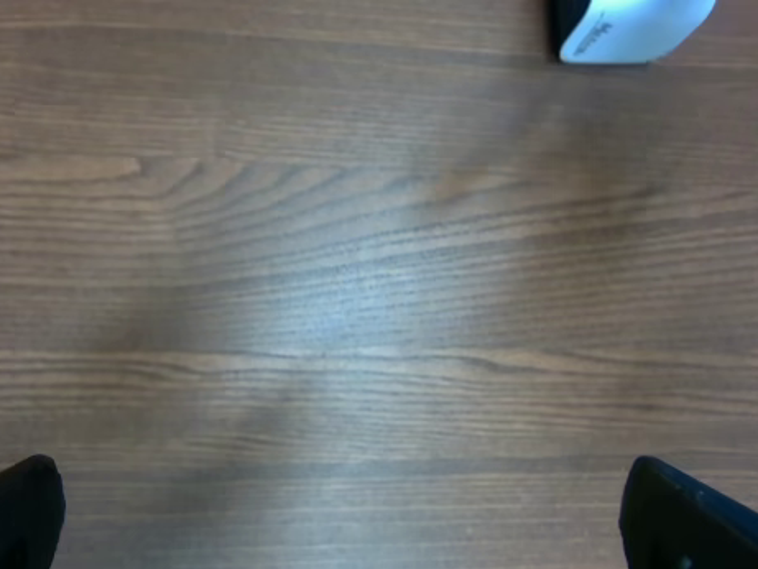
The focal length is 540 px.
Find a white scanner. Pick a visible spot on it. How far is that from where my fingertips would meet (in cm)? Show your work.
Where the fingertips would meet: at (329, 486), depth: about 9.5 cm
White scanner: at (614, 32), depth: about 35.5 cm
Forward = object depth - fingertip depth = 35.5 - 9.5 = 26.0 cm
Right of the fingertips: about 18.9 cm
Down from the fingertips: about -21.2 cm
Distance = sqrt(forward^2 + right^2 + down^2) = sqrt(26.0^2 + 18.9^2 + (-21.2)^2) = 38.5 cm
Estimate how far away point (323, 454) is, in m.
0.34
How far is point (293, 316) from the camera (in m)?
0.34
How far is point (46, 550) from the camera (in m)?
0.09
